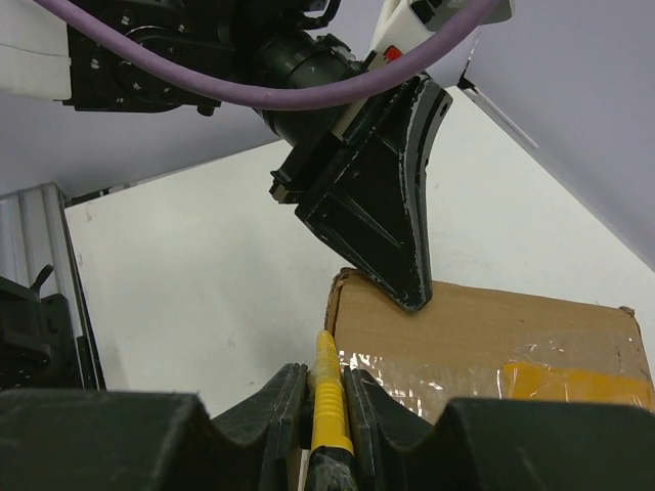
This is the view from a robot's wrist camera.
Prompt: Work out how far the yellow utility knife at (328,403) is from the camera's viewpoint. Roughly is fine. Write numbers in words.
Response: Ten centimetres.

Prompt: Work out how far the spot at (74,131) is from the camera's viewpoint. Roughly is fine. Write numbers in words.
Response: Fifty-four centimetres.

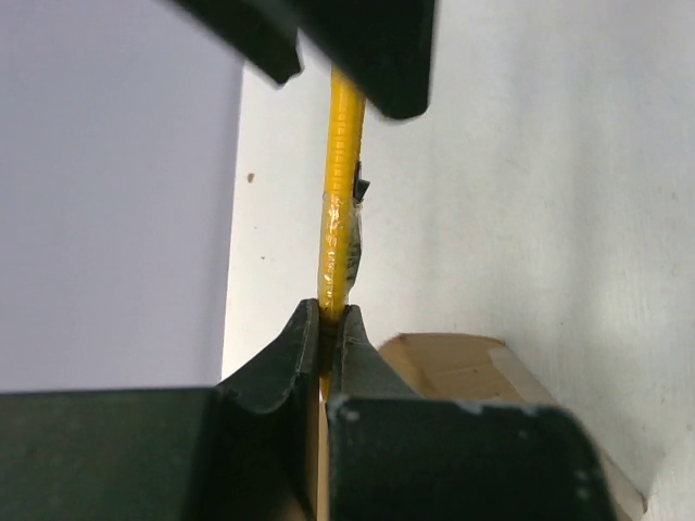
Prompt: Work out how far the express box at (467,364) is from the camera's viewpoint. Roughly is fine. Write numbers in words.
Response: Twenty-five centimetres.

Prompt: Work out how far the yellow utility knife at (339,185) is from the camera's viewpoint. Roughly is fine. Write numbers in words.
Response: Thirteen centimetres.

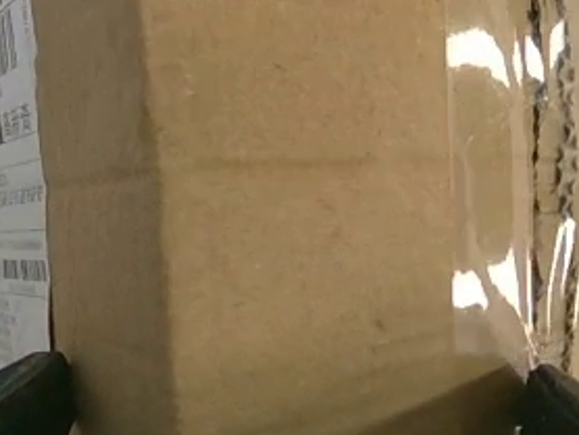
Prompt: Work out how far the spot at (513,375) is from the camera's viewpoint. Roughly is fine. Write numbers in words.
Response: Fourteen centimetres.

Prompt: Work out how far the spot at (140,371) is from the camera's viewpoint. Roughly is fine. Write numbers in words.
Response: Eleven centimetres.

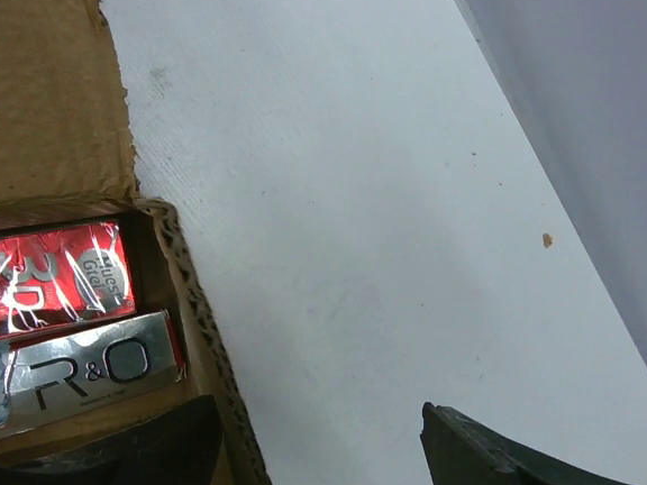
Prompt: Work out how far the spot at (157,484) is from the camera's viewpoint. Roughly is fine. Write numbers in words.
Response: Ten centimetres.

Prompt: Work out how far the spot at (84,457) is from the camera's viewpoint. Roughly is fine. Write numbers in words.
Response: Eight centimetres.

